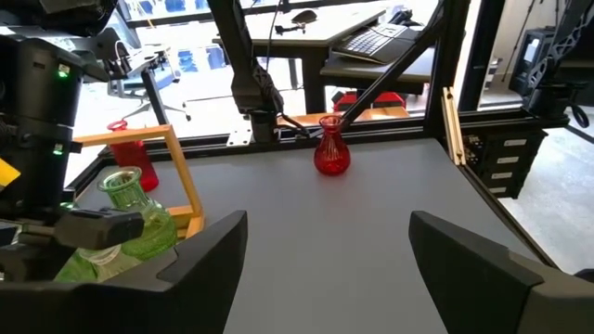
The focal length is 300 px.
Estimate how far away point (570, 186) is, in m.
1.72
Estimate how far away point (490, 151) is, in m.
0.66
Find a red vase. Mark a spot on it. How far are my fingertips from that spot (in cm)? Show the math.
Where the fingertips would meet: at (327, 222), depth ≈ 11.0 cm
Red vase: at (332, 154), depth ≈ 54.3 cm
Forward = object depth - fingertip depth = 54.3 - 11.0 = 43.3 cm
Right of the fingertips ≈ 4.9 cm
Down from the fingertips ≈ -4.8 cm
Distance = √(forward² + right² + down²) = √(43.3² + 4.9² + (-4.8)²) = 43.8 cm
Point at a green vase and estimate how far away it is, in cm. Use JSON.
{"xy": [121, 185], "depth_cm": 35.2}
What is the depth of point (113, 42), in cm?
179.9
